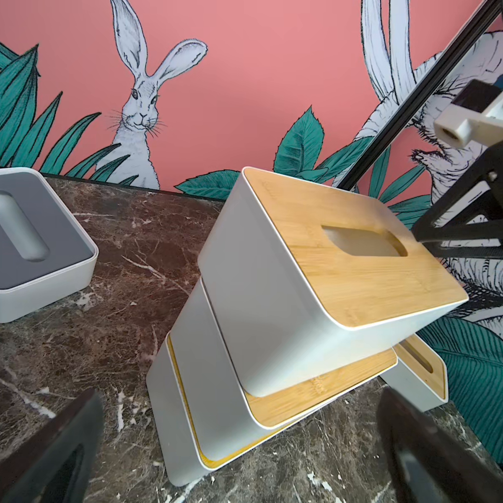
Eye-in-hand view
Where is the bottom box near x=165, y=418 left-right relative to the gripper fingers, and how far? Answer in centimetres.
left 7.5
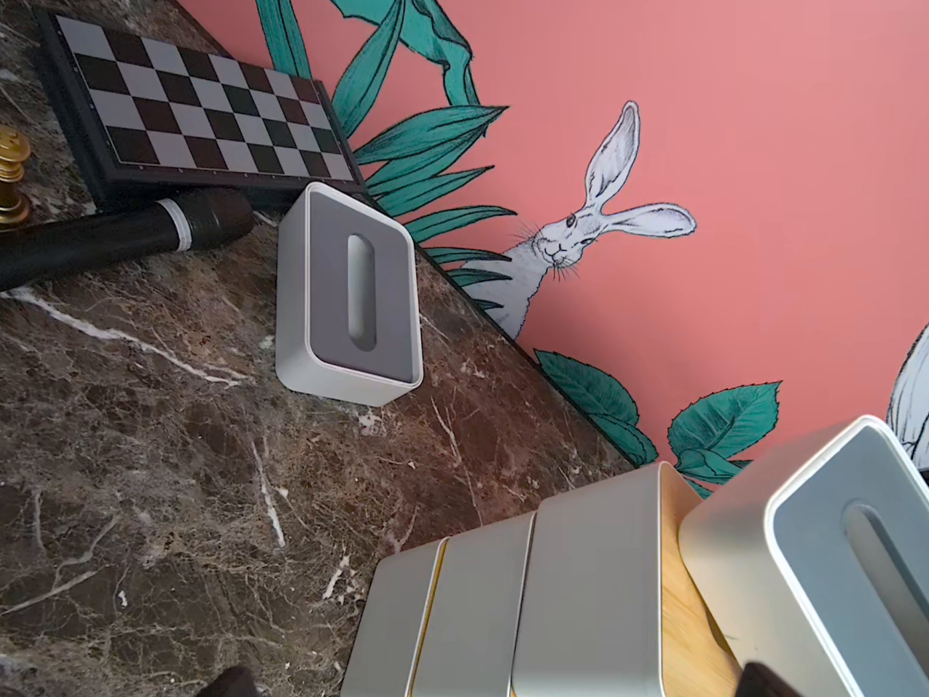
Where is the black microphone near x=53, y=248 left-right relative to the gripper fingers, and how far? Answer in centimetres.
left 28.5
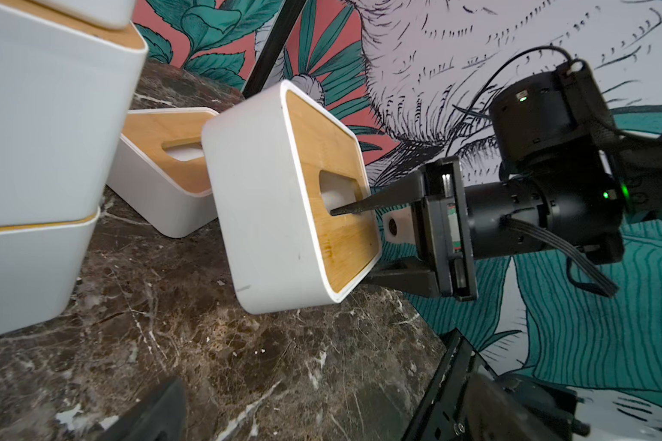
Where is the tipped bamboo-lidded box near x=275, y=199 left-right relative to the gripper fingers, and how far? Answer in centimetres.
left 2.5
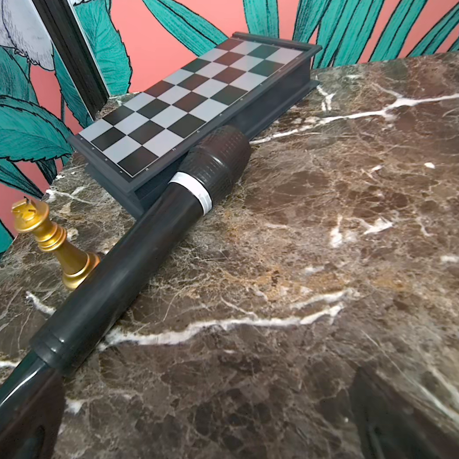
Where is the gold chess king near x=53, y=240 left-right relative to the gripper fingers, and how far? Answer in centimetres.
left 9.7
